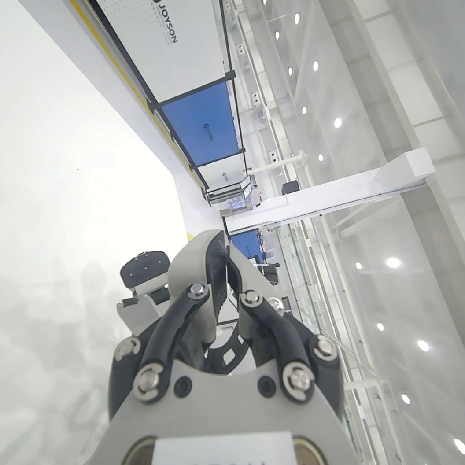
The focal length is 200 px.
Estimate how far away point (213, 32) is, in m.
1.572
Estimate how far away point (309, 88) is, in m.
4.248
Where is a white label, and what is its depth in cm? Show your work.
Pixel: (256, 448)
Edge pixels: (154, 448), (293, 448)
Span in the image = 293 - 154 = 139 px
Actual span ≈ 3.8 cm
Depth = focal length × actual span / span in the image = 200 × 3.8 / 139 = 5.5 cm
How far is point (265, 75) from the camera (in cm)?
502.6
